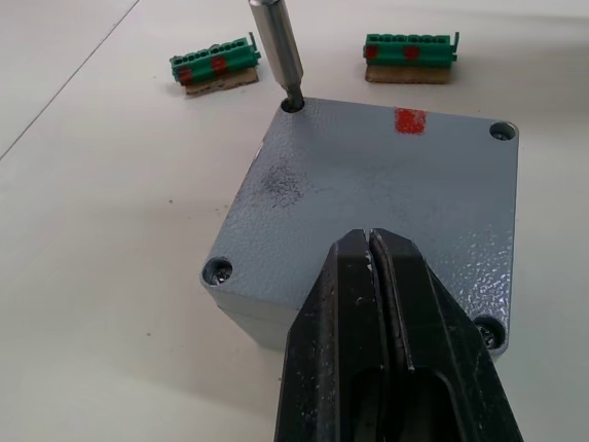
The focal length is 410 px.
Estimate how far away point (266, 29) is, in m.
0.106
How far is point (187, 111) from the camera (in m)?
0.217
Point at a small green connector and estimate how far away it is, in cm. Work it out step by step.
Pixel: (207, 64)
Endpoints: (173, 74), (256, 48)
Size in the image = √((256 − 173)² + (74 − 48)²) = 87 px
Actual size ≈ 4.7 cm
Depth = focal length × actual size ÷ size in the image = 410 × 4.7 ÷ 87 = 22.1 cm
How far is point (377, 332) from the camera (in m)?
0.063
